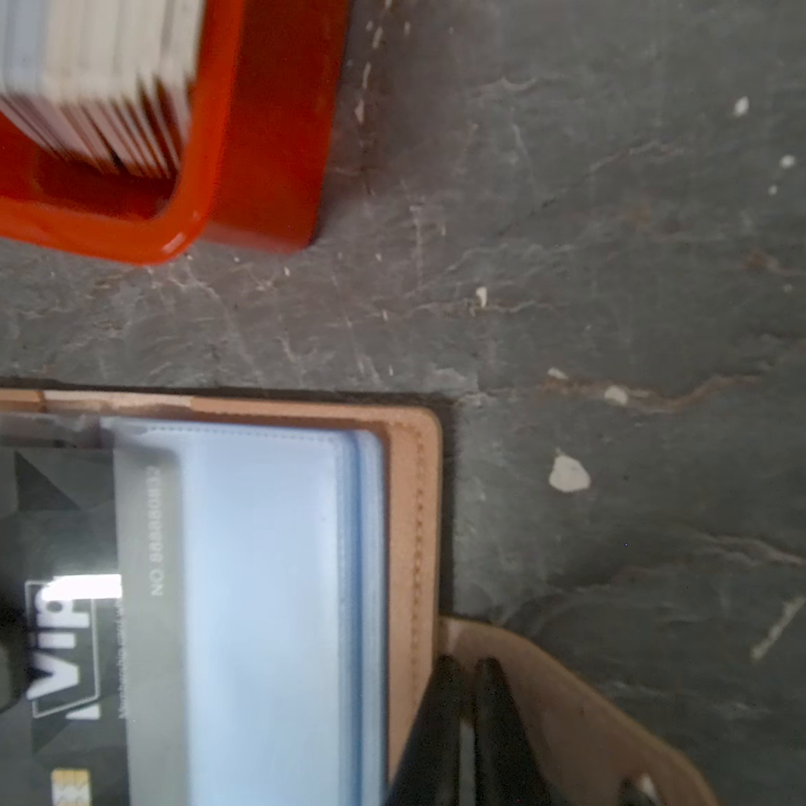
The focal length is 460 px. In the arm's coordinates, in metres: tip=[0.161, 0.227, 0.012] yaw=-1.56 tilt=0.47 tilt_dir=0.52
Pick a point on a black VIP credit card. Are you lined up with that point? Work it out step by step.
Black VIP credit card: at (70, 574)
Where the gripper would land: (464, 678)
Error right in the image ≈ -0.088 m
Error up in the image ≈ 0.017 m
Image right, in the arm's axes = (cos(yaw), sin(yaw)) = (cos(-1.56), sin(-1.56)) = (0.011, -1.000)
Image up, in the arm's axes = (-sin(yaw), cos(yaw)) = (1.000, 0.011)
Move = error right × image right + error up × image up = -0.088 × (0.011, -1.000) + 0.017 × (1.000, 0.011) = (0.016, 0.088) m
New position = tip + move = (0.161, 0.227) + (0.016, 0.088) = (0.177, 0.315) m
Length of the move = √(0.016² + 0.088²) = 0.089 m
Lined up (within 0.02 m)? 0.089 ≥ 0.02, so no
